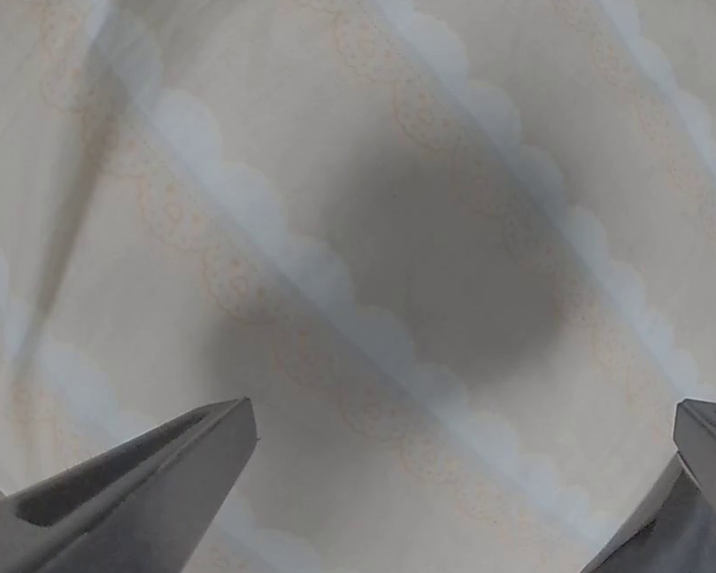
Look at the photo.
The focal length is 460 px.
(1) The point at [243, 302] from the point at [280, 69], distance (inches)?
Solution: 2.7 in
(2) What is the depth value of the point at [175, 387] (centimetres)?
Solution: 14.1 cm
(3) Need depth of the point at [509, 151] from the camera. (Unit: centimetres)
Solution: 14.4 cm
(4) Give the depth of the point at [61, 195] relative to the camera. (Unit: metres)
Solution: 0.122 m
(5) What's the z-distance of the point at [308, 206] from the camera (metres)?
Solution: 0.136 m
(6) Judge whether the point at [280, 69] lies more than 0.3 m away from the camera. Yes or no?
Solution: no
